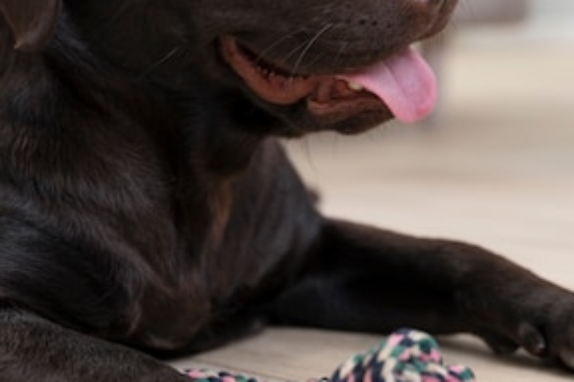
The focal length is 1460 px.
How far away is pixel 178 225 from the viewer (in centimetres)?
153

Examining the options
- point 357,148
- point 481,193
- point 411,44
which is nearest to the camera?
point 411,44

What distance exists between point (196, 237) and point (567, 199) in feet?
4.26

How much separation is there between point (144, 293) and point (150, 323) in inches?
1.7

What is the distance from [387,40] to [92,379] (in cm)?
41

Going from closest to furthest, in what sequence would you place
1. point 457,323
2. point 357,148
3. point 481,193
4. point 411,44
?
point 411,44 → point 457,323 → point 481,193 → point 357,148

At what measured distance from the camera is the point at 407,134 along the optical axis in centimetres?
385

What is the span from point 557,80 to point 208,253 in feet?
13.7

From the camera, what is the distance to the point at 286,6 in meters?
1.37

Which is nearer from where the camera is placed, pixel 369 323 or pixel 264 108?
pixel 264 108

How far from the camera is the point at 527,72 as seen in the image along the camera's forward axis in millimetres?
6045

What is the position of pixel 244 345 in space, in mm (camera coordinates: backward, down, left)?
(-1698, 179, 50)

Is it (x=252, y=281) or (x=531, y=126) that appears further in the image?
(x=531, y=126)

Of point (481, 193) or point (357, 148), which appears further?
point (357, 148)

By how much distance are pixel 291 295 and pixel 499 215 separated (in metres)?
0.86

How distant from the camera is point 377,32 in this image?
4.37 feet

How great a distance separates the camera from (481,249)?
5.43ft

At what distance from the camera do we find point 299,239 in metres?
1.72

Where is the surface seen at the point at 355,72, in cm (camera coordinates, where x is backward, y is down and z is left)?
(-139, -11, -7)

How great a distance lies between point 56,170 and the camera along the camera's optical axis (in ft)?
4.82

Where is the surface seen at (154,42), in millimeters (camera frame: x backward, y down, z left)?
(-1454, -149, 133)

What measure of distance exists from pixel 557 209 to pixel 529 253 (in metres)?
0.42

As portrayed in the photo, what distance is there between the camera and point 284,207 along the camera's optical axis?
1.70 metres
